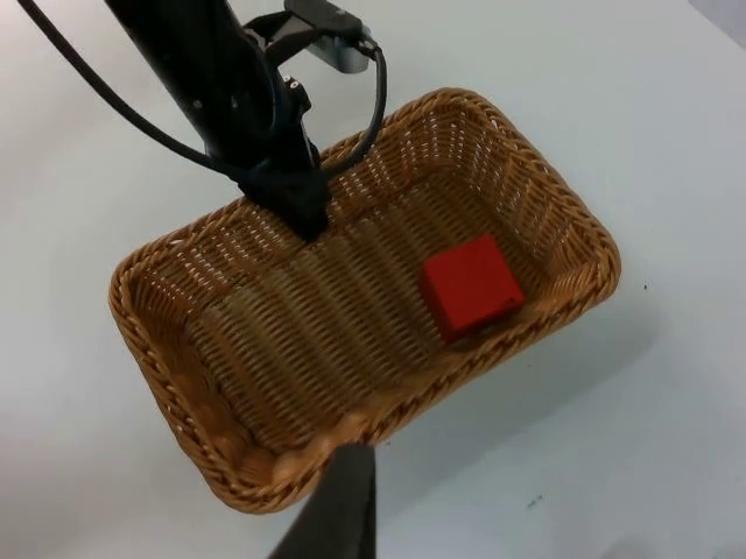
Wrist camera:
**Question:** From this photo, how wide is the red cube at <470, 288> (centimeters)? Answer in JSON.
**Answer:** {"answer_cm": 5.7}

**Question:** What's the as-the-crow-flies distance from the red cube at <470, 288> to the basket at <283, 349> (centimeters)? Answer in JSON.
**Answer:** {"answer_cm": 13.6}

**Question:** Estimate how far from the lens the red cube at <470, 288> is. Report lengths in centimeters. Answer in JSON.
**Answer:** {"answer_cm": 44.4}

